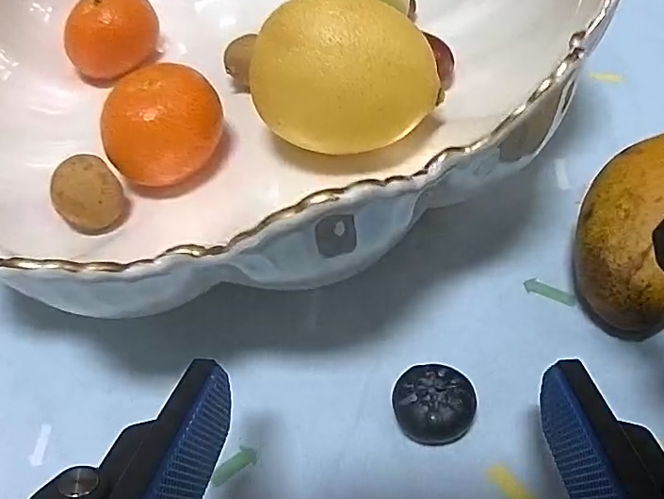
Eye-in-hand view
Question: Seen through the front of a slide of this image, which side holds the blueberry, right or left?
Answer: right

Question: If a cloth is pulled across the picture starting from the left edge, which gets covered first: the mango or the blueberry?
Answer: the blueberry

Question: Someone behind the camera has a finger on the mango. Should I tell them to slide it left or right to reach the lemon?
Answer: left

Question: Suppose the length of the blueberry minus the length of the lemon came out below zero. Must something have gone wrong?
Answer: no

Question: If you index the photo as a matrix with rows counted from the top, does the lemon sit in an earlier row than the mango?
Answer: yes

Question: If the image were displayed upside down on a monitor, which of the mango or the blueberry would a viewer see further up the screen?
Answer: the blueberry

